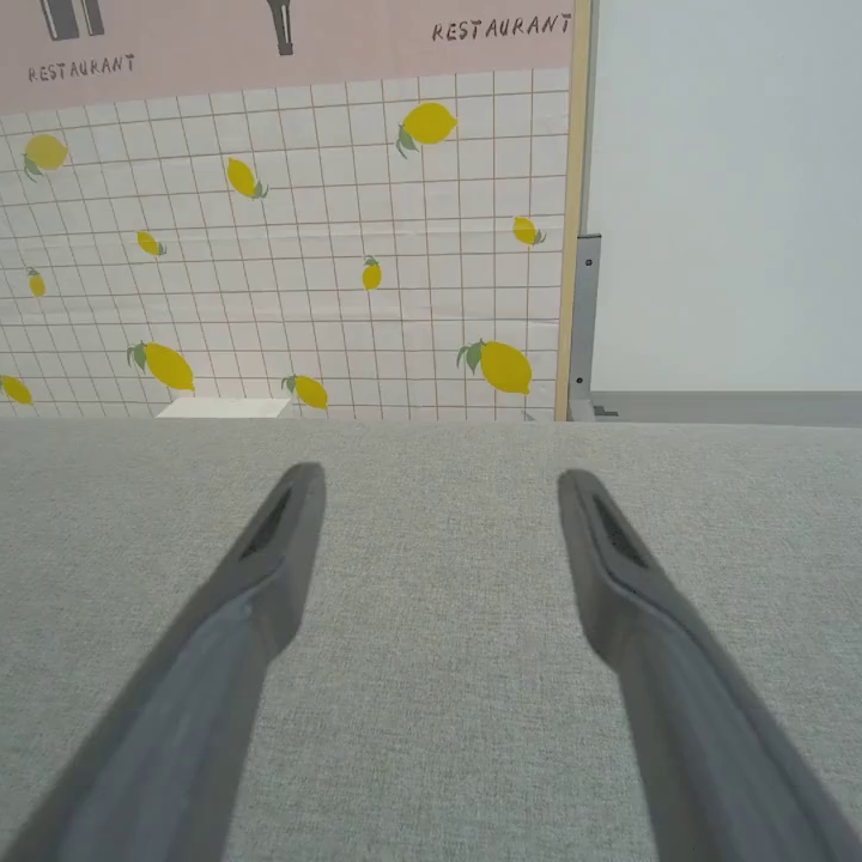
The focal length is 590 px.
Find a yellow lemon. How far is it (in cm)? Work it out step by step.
Location: (428, 123)
Edges: (396, 140), (449, 113)
Apparent size = √((449 - 396)² + (140 - 113)²) = 59 px
Actual size ≈ 7.9 cm
Depth = focal length × actual size / apparent size = 590 × 7.9 / 59 = 79.0 cm
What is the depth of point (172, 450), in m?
0.440
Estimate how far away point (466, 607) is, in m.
0.275
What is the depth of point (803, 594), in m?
0.271
